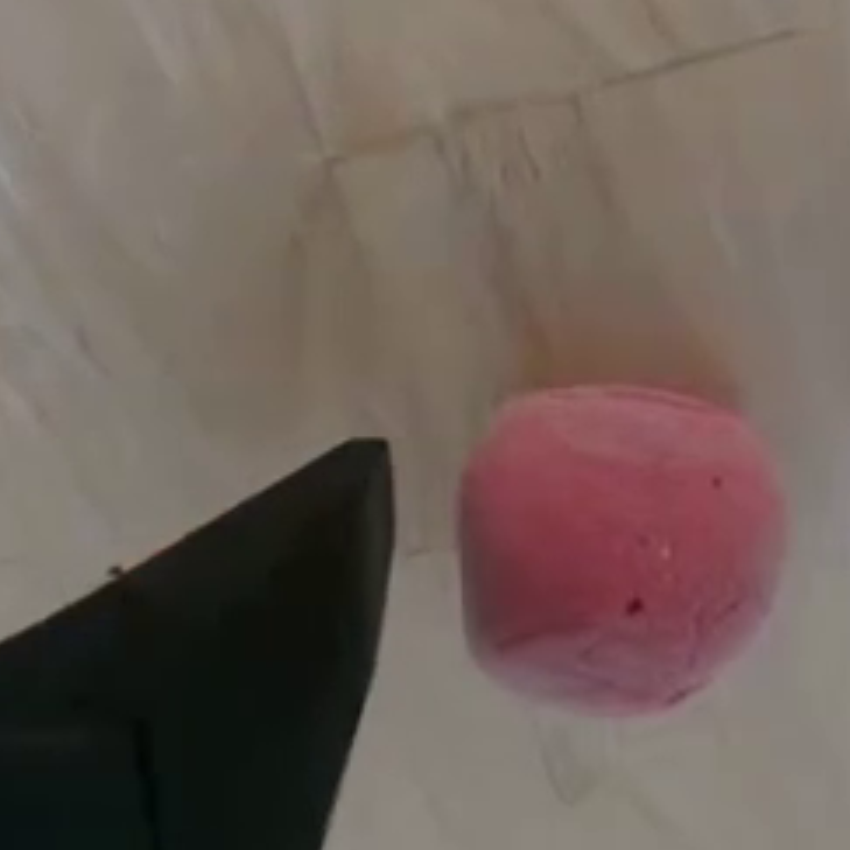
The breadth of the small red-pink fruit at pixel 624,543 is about 3 cm.
